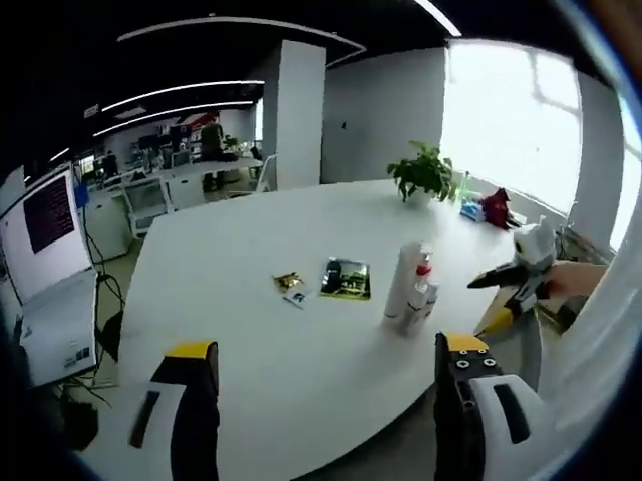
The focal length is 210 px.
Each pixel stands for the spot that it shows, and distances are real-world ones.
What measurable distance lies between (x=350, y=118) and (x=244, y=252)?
10.954 feet

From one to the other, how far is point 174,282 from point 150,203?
1.619 m

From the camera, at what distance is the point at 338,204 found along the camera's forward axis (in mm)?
1066

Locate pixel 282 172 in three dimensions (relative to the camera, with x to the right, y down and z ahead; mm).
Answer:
(-613, -969, 2899)

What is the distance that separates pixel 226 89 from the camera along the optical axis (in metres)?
4.161

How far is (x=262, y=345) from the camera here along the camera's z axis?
1.146ft

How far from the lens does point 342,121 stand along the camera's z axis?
3318 millimetres

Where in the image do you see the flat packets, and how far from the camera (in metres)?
(326, 281), 0.525 metres

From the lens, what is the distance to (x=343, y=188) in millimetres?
1375

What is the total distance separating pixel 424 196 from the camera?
1.037 metres

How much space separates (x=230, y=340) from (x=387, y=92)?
334.2cm

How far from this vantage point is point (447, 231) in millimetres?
830

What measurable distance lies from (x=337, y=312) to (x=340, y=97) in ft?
12.671

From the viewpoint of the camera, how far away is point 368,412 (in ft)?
0.782

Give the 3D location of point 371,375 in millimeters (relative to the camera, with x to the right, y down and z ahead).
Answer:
(79, 228, 300)

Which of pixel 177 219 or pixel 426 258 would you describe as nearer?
pixel 426 258

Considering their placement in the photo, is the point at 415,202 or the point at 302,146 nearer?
the point at 415,202
